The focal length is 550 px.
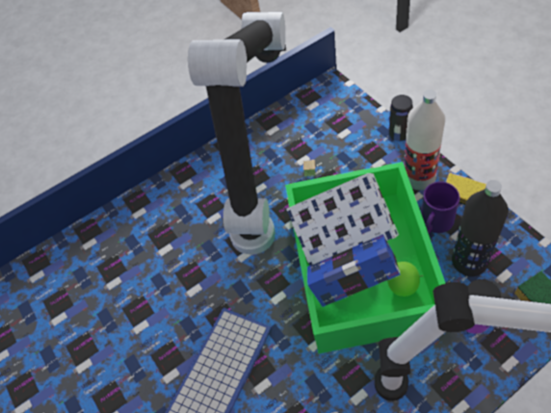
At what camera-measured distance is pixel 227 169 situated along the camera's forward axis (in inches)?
48.74

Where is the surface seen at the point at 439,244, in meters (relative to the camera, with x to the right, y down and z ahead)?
(0.412, 0.094, 1.352)

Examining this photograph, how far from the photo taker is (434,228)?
4.447 feet

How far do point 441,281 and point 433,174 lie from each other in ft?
1.16

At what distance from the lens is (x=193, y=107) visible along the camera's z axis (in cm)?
154.7

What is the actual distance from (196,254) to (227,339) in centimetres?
26.1

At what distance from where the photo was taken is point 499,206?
1.08 meters

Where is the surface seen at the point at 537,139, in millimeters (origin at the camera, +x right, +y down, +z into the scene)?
(1145, -295, 2324)

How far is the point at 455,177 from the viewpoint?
1.42m

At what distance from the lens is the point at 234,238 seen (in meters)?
1.41

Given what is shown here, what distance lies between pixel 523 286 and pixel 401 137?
1.756ft

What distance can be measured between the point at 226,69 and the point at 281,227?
0.51 metres

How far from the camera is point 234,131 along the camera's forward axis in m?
1.17

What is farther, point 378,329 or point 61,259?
point 61,259

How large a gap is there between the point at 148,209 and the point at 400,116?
0.73 metres

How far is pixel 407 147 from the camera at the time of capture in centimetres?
135.2

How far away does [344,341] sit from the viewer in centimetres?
120.1

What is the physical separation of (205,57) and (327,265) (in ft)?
1.65

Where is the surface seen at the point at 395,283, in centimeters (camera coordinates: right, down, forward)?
(27.4, 17.6, 123.7)
